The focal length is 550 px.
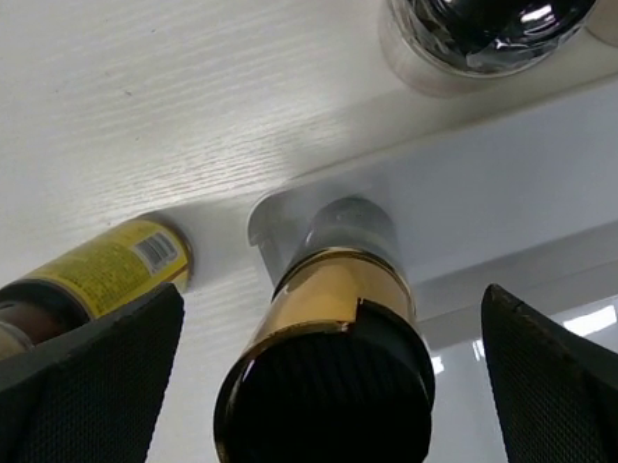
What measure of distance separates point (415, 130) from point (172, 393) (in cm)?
18.4

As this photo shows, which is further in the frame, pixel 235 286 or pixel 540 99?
pixel 235 286

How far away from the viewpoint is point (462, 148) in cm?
25.4

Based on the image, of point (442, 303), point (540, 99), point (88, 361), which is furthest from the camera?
point (442, 303)

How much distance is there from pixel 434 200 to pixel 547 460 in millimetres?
175

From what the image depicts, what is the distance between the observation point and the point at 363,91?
0.255 metres

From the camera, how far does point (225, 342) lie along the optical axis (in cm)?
28.5

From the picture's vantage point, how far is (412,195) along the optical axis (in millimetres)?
260

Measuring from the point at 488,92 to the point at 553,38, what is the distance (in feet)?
0.344

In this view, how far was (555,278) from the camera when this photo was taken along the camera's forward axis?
10.24 inches

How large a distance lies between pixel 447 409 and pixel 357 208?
0.117 meters

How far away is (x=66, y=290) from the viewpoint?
0.592ft

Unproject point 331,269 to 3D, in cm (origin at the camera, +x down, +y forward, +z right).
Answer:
(0.9, 13.6, 0.6)

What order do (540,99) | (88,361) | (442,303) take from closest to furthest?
(88,361), (540,99), (442,303)

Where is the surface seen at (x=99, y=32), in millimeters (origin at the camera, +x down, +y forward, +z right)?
(-93, 262, -97)

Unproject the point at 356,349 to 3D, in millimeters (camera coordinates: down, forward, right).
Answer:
(21, 98, 9)

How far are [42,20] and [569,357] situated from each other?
270mm

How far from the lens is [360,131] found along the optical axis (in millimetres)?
258

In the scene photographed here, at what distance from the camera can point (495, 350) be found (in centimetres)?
12.9

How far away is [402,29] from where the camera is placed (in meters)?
0.172

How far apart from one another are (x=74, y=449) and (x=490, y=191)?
0.695 ft

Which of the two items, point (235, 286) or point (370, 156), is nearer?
point (370, 156)
